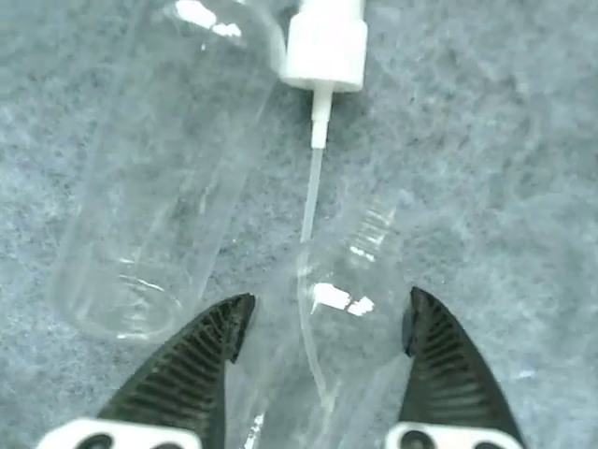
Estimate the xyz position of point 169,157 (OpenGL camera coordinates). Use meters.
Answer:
(-0.048, 0.023, -0.145)

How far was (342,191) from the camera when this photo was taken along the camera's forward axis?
0.136 metres

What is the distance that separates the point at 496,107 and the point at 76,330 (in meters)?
0.163

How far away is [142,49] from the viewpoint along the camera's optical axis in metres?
0.143

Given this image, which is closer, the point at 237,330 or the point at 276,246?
the point at 237,330

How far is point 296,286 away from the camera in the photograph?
0.141 meters

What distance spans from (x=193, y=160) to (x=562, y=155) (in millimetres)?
115

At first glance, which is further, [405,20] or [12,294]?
[12,294]

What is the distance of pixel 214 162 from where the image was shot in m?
0.142

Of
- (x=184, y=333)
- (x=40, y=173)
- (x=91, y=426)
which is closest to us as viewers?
(x=91, y=426)

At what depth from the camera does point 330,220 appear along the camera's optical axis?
0.137 meters

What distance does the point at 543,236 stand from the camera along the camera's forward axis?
0.127m

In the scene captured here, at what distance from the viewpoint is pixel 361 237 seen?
0.446ft

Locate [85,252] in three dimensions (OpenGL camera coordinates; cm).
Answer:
(-8.1, -1.0, -15.3)

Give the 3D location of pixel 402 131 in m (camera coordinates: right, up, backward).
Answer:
(0.029, 0.029, -0.131)

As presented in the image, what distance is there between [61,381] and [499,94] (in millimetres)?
182

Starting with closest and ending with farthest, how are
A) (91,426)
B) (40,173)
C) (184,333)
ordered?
(91,426) → (184,333) → (40,173)

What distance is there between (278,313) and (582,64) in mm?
119

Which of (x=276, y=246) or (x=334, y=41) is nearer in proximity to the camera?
(x=334, y=41)

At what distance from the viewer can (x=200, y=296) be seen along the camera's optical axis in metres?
0.147

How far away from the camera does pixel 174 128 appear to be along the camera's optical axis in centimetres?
14.4

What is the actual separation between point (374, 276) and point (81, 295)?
10.6 cm
